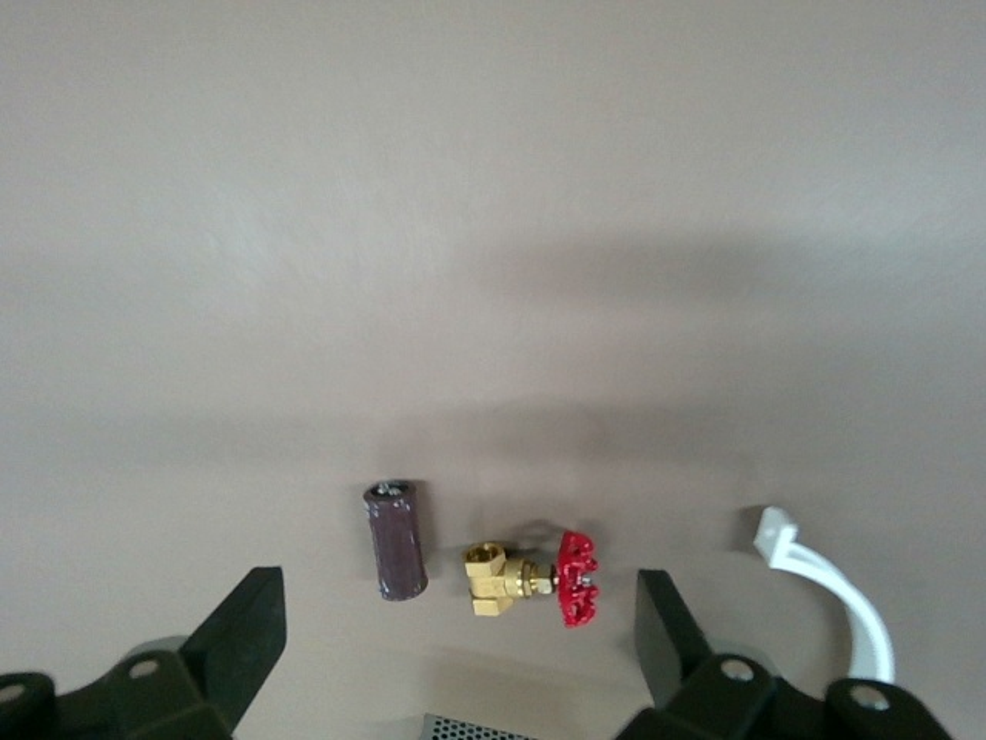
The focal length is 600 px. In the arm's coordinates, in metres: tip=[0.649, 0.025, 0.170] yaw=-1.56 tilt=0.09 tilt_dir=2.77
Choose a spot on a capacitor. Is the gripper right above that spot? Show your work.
Capacitor: at (396, 540)
Going straight down, the gripper lands at: (490, 431)
Offset right in the picture ≈ -0.053 m
Offset up in the picture ≈ -0.055 m
Picture right, in the arm's axes = (cos(yaw), sin(yaw)) = (cos(-1.56), sin(-1.56)) = (0.011, -1.000)
Picture up, in the arm's axes = (-sin(yaw), cos(yaw)) = (1.000, 0.011)
Move = offset right × picture right + offset up × picture up = -0.053 × (0.011, -1.000) + (-0.055) × (1.000, 0.011) = (-0.056, 0.052) m
Target = tip + move = (0.649, 0.025) + (-0.056, 0.052) = (0.593, 0.077) m
Length of the move = √((-0.056)² + 0.052²) = 0.076 m
Lined up (within 0.02 m)? 0.076 ≥ 0.02, so no
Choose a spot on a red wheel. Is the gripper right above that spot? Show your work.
Red wheel: at (576, 580)
Going straight down, the gripper lands at: (490, 431)
Offset right in the picture ≈ 0.045 m
Offset up in the picture ≈ -0.072 m
Picture right, in the arm's axes = (cos(yaw), sin(yaw)) = (cos(-1.56), sin(-1.56)) = (0.011, -1.000)
Picture up, in the arm's axes = (-sin(yaw), cos(yaw)) = (1.000, 0.011)
Move = offset right × picture right + offset up × picture up = 0.045 × (0.011, -1.000) + (-0.072) × (1.000, 0.011) = (-0.072, -0.046) m
Target = tip + move = (0.649, 0.025) + (-0.072, -0.046) = (0.577, -0.021) m
Length of the move = √((-0.072)² + (-0.046)²) = 0.085 m
Lined up (within 0.02 m)? 0.085 ≥ 0.02, so no
